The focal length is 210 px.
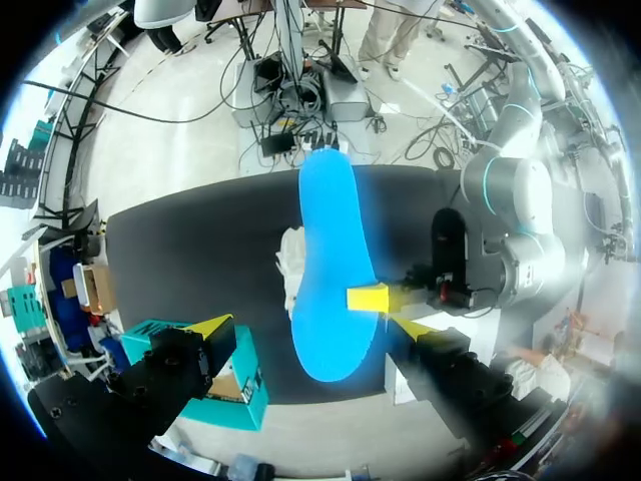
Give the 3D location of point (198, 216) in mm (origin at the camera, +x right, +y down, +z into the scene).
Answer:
(-321, -73, 527)

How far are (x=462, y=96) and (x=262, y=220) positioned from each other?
2131mm

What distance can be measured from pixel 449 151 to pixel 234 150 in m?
1.59

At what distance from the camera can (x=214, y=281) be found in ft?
1.74

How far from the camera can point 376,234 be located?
52.6 centimetres

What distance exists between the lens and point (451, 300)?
0.16 metres

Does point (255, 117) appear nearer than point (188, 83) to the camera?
Yes

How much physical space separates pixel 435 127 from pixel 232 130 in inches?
60.35

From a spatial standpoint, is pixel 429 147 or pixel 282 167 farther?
pixel 429 147

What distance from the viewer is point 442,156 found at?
127.6 cm

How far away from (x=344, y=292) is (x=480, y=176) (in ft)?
0.93

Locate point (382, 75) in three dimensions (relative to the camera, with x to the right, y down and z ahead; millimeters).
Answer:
(561, -1375, 1269)

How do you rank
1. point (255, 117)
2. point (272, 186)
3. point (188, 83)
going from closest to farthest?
point (272, 186), point (255, 117), point (188, 83)

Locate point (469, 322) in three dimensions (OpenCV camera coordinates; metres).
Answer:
(0.422, 0.215, 0.431)

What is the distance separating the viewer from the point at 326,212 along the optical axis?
20.5cm

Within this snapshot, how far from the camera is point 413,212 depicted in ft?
1.73

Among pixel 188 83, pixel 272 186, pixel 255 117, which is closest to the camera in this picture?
pixel 272 186

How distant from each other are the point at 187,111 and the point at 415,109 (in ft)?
6.06

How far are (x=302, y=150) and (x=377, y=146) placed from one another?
52.1 cm

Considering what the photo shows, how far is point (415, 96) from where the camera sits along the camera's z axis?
1273 millimetres

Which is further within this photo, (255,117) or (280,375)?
(255,117)

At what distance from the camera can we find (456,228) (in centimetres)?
17.7

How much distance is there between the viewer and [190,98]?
1284mm
